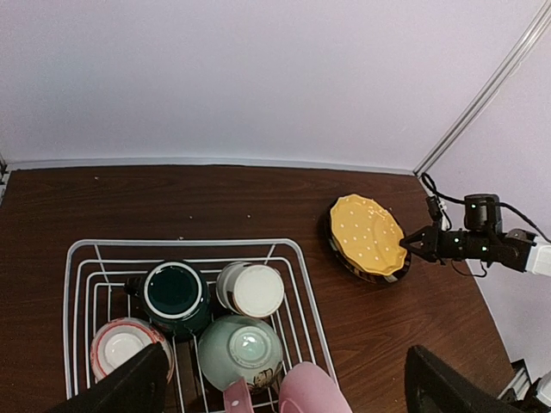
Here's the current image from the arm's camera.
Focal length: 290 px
The dish rack at (x=100, y=298) is fixed in place; which horizontal direction should the pale green bowl at (x=239, y=346) be shifted to reach it?
(a) right (b) left
b
Should the dark green cup at (x=173, y=294) be moved right or left so that it lands in the horizontal middle of the photo?
(a) right (b) left
a
